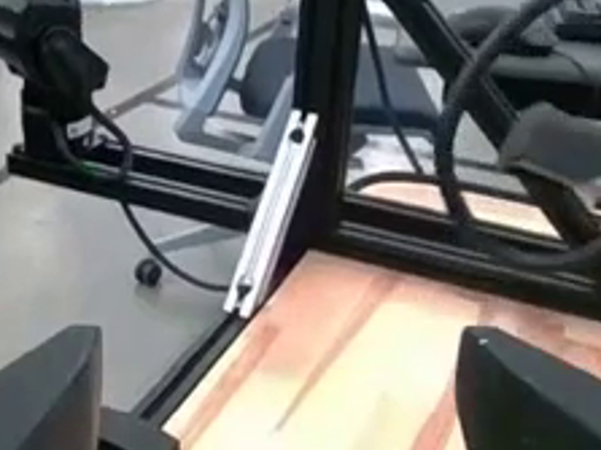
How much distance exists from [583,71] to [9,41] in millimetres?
566

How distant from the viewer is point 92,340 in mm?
98

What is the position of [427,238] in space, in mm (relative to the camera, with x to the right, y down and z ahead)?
(93, 10, 674)

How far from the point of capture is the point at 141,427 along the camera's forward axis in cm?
46.4

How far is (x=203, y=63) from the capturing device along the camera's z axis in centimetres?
200.8

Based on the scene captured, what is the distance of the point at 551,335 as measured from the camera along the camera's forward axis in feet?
1.94

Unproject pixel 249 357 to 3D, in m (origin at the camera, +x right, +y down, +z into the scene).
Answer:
(-0.033, 0.082, 0.544)

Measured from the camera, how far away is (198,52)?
2031mm

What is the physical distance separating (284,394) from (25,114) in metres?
0.37

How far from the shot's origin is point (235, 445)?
0.47 metres

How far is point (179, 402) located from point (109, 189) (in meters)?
0.29

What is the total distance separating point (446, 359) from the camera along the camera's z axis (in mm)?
560

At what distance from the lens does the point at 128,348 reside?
1925 mm

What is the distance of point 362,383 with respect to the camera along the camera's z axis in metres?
0.53

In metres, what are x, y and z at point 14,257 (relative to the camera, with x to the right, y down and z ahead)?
(-0.758, 0.086, 2.243)
